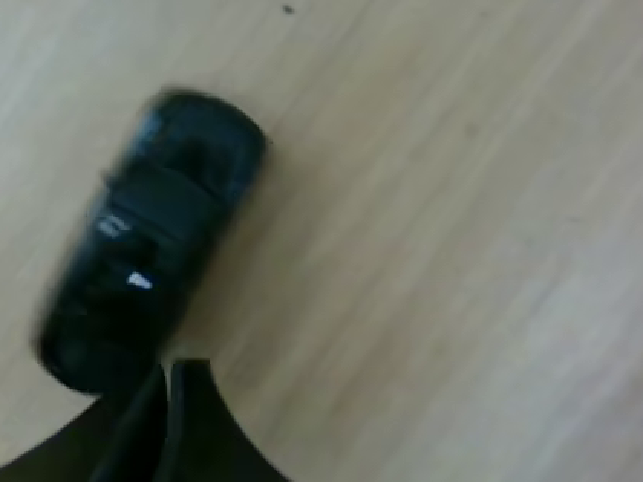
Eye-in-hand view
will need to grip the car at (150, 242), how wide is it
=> 2.7 centimeters
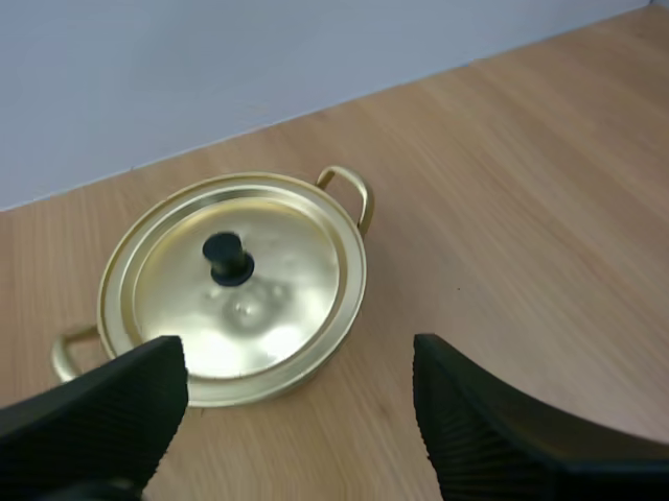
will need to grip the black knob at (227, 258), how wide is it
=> 2.2 centimeters
